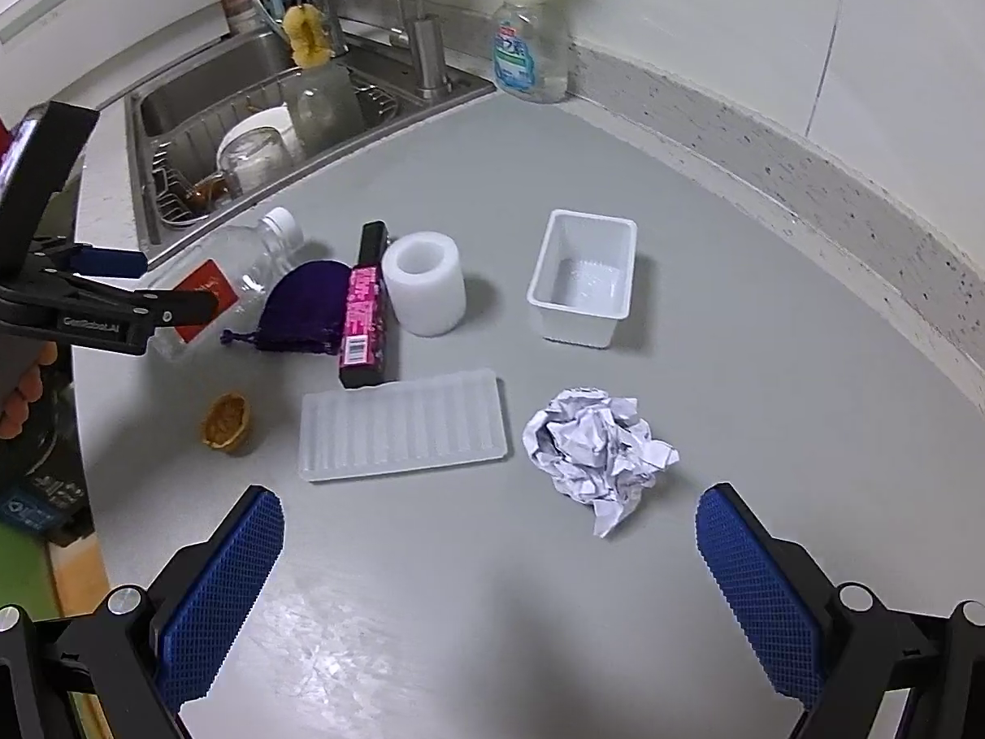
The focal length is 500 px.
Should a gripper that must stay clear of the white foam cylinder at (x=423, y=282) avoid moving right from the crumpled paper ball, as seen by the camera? No.
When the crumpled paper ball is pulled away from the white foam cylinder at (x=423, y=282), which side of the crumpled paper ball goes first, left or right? Right.
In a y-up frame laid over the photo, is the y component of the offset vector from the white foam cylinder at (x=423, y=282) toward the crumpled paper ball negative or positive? Negative.
